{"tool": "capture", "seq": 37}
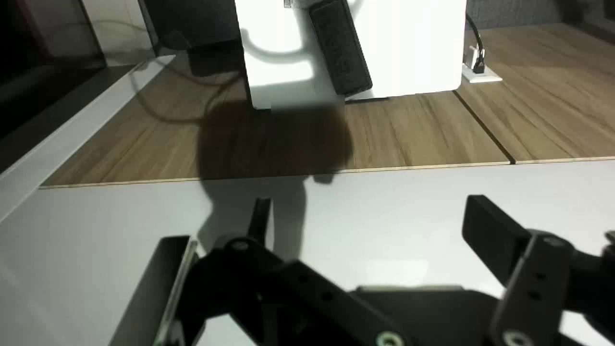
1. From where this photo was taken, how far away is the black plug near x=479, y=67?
98.3 cm
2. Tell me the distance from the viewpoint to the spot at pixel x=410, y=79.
49.6 cm
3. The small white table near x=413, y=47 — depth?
48.1 cm
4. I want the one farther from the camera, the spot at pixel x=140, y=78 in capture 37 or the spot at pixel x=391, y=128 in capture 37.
The spot at pixel x=140, y=78 in capture 37
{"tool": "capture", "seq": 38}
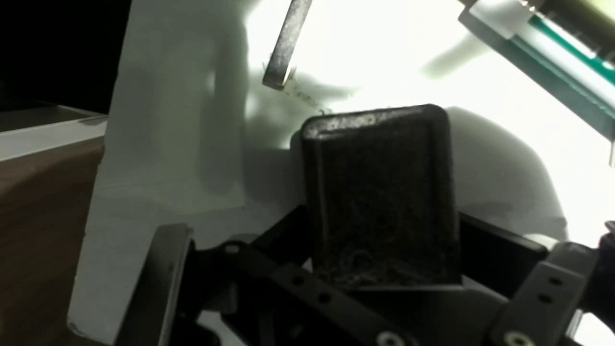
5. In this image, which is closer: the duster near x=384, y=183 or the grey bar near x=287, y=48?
The duster
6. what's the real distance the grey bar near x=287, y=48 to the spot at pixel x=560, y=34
9.9 cm
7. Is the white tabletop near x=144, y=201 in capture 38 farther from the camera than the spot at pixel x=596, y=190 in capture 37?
No
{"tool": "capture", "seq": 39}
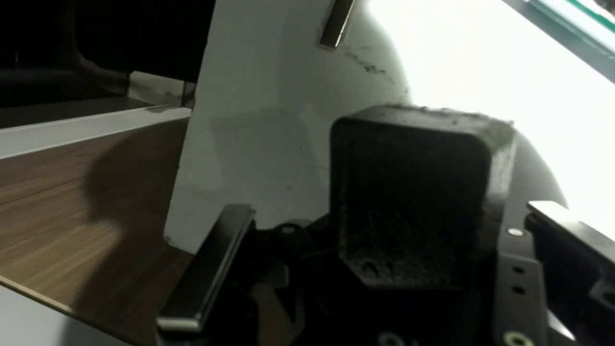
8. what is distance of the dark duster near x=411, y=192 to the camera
9.7 cm
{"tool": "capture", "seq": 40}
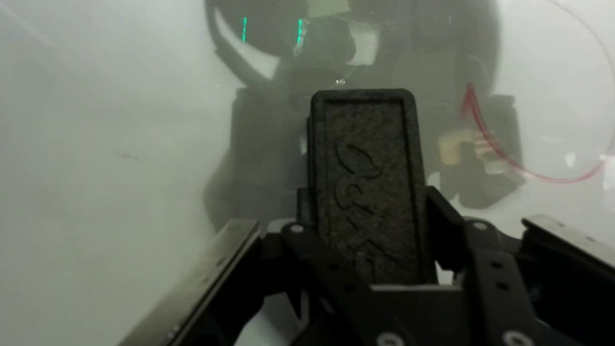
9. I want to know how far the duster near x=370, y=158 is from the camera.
15.7 cm
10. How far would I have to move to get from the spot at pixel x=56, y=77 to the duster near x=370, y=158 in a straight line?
17.0 cm
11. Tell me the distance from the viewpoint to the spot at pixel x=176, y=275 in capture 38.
9.5 cm
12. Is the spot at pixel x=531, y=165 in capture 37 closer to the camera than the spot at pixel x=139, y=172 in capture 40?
No
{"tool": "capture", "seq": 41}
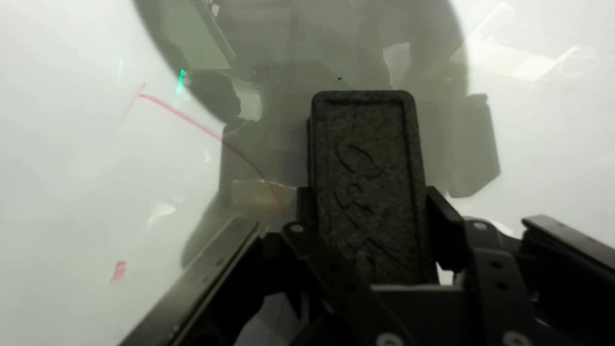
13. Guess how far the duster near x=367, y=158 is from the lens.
16.6 cm
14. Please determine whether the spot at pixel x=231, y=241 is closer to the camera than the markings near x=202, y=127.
Yes
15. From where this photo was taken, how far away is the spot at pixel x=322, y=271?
9.3 cm
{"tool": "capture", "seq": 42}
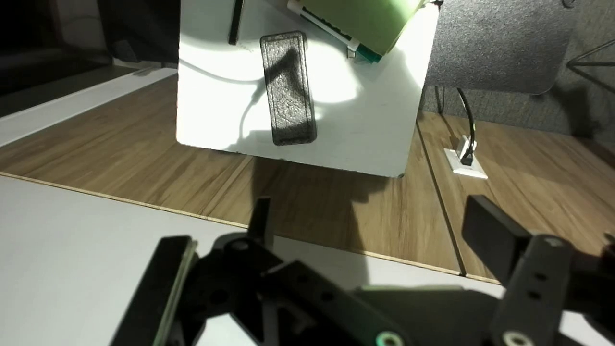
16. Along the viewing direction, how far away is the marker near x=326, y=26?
38.4 cm
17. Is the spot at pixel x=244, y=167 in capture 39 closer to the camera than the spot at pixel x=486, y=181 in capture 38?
No
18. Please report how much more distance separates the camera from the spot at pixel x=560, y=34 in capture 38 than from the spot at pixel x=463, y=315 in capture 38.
3.3 cm
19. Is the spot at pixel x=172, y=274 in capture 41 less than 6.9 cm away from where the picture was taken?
No
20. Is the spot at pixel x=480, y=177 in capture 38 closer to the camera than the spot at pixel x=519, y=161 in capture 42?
Yes
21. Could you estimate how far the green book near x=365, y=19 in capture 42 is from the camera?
36.3 cm
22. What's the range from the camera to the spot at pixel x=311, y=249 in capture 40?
10.5 cm
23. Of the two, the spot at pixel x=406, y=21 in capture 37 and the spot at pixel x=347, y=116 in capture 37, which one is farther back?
The spot at pixel x=347, y=116 in capture 37
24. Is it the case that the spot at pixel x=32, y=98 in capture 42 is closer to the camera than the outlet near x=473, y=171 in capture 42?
No
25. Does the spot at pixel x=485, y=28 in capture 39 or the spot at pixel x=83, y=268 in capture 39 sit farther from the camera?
The spot at pixel x=83, y=268 in capture 39
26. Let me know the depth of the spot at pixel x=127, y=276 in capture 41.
16.4 cm
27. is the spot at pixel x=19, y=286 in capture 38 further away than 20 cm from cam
Yes
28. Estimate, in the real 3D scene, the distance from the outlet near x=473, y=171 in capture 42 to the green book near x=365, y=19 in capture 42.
63.9 cm
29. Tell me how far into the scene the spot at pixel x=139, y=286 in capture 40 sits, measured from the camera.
17.6 cm
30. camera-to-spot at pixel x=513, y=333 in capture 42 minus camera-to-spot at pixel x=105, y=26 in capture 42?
-42.6 cm
